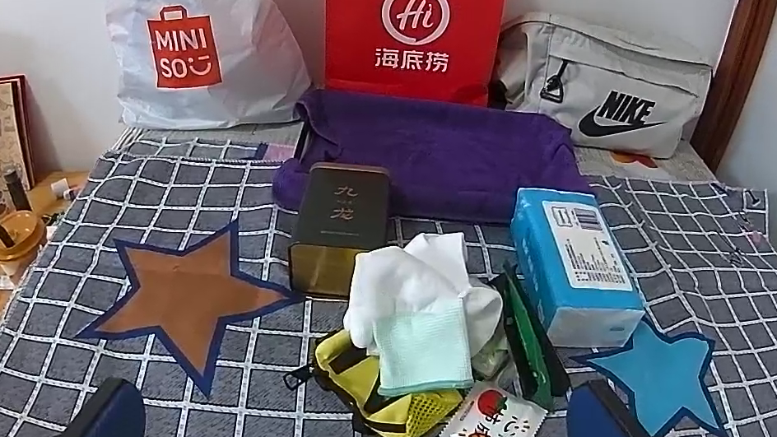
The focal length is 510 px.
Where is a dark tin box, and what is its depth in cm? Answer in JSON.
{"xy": [337, 228], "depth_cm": 41.8}
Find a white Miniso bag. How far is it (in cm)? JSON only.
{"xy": [193, 14], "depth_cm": 50.0}
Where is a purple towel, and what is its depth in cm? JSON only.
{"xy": [432, 154], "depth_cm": 62.1}
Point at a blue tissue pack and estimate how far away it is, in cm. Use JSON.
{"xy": [572, 265], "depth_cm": 40.9}
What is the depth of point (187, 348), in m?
0.385
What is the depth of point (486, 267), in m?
0.482
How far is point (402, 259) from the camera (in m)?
0.346
